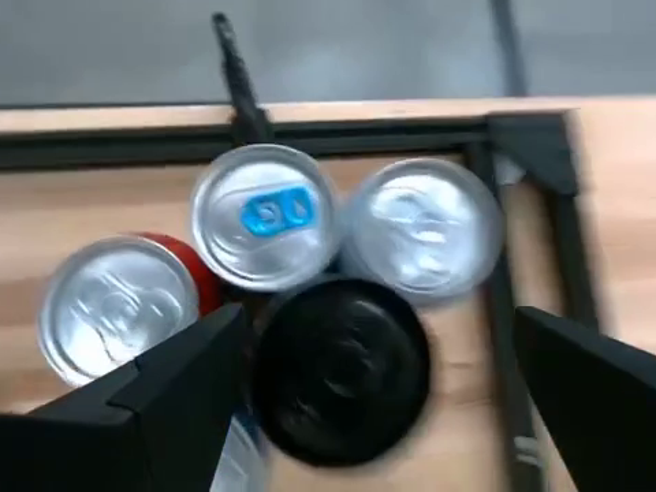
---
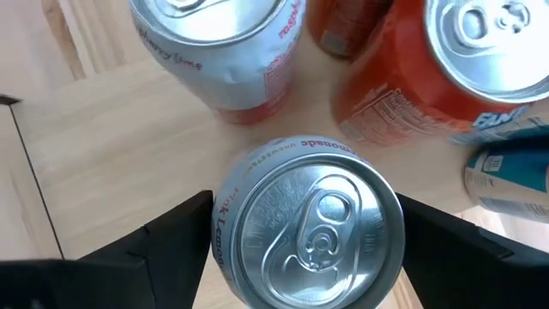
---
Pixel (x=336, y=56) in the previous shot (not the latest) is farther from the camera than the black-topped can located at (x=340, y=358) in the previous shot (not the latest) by 1142 mm.
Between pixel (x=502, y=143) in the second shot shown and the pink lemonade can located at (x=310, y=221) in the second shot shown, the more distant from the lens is pixel (x=502, y=143) in the second shot shown.
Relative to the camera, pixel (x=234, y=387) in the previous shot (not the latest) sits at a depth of 95 mm.
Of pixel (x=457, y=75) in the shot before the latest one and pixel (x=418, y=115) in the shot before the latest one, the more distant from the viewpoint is pixel (x=457, y=75) in the shot before the latest one.
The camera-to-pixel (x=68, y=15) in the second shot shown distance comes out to 252 mm.
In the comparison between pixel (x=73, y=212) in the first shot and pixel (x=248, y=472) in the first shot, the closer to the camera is pixel (x=248, y=472) in the first shot.
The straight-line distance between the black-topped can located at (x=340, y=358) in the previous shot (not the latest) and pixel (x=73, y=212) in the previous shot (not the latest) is 243 mm.
